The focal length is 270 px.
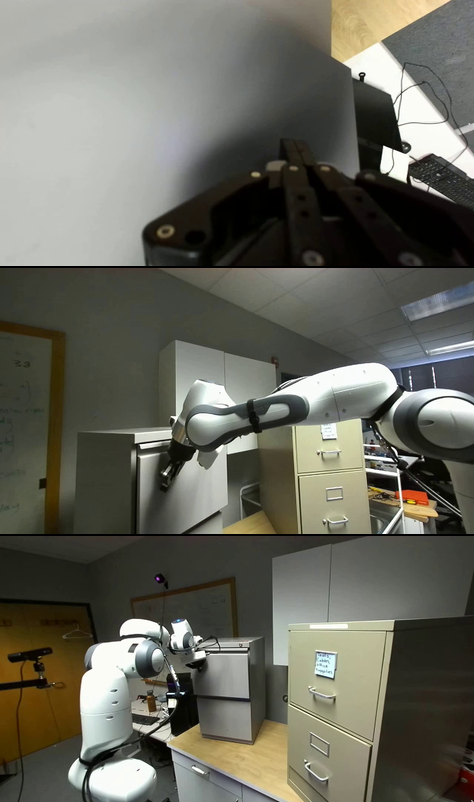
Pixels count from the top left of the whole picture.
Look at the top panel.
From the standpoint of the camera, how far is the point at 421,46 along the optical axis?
1.48 metres

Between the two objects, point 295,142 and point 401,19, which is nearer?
point 295,142

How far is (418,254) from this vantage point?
70 millimetres

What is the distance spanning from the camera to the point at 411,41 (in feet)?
4.80

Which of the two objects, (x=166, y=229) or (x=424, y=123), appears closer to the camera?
(x=166, y=229)

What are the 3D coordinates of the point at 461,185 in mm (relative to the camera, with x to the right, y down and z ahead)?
(985, 230, 1207)

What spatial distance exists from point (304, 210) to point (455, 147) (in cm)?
130.3

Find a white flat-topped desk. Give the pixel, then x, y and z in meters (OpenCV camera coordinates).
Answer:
(431,138), at (0.758, 0.020, 1.072)

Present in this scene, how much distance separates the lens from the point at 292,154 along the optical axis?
0.477ft

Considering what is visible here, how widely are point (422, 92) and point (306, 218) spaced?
107.4 cm

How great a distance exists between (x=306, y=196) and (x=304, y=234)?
0.02 meters

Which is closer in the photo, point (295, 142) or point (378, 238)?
point (378, 238)

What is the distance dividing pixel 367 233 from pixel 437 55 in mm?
1818

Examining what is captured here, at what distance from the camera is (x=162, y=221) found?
91 millimetres

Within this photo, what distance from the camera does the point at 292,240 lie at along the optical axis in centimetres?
7.4

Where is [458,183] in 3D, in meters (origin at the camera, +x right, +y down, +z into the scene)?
(0.971, 0.219, 1.204)

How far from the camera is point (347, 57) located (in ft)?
2.23

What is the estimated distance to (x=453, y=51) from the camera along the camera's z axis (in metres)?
1.46
